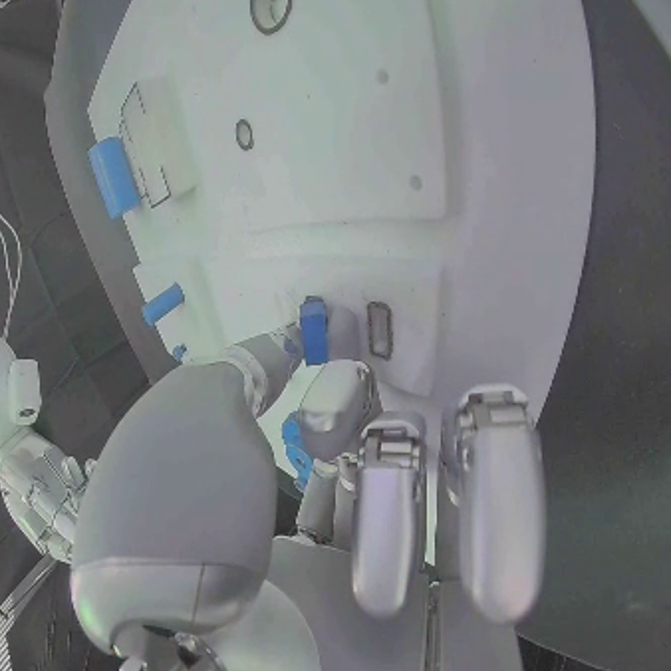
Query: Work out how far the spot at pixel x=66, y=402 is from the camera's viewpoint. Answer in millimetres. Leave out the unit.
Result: 687
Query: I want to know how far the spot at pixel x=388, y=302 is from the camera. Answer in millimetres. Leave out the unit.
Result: 116
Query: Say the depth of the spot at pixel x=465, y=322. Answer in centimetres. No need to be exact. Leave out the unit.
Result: 11
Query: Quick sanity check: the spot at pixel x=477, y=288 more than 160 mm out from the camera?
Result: No
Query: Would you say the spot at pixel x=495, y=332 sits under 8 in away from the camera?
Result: Yes
